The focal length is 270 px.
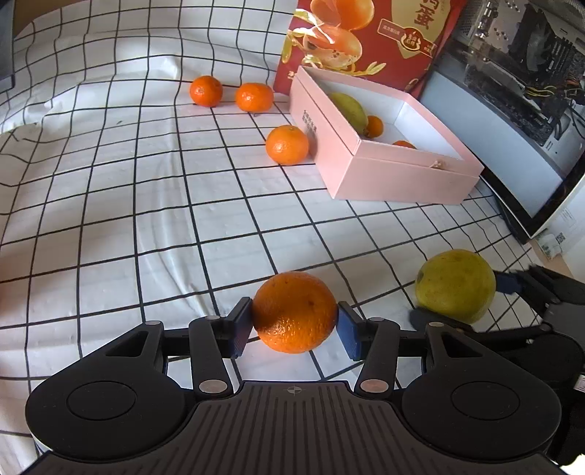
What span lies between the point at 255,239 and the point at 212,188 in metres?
0.065

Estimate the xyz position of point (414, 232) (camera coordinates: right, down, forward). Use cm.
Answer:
(12.3, -0.8, 25.8)

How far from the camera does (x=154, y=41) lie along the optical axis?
0.256 meters

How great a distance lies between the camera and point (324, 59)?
0.335 meters

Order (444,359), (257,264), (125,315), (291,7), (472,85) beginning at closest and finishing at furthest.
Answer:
(444,359)
(125,315)
(257,264)
(291,7)
(472,85)

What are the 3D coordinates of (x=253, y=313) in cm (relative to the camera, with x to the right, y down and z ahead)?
(-2.0, 3.6, 13.3)

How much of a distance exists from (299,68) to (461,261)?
302 mm

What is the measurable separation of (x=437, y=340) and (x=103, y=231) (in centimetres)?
22.1

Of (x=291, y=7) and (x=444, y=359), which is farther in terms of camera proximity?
(x=291, y=7)

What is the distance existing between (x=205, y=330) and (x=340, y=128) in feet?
0.681

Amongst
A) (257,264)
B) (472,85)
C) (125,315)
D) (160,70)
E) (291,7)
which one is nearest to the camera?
(125,315)

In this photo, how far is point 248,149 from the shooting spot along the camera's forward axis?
0.908 feet

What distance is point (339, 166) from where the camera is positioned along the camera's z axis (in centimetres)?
23.8

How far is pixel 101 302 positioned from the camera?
0.144 meters

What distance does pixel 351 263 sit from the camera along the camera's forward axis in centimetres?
21.4

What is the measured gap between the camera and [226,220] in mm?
211

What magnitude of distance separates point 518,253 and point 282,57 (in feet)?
1.512

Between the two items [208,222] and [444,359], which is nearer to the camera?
[444,359]

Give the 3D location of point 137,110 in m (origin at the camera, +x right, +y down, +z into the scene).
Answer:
(-0.199, -0.167, 0.282)

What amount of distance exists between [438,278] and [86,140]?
37.4 cm

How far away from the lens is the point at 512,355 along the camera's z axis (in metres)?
0.105

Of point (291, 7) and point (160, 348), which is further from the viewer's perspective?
point (291, 7)

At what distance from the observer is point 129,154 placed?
233 millimetres
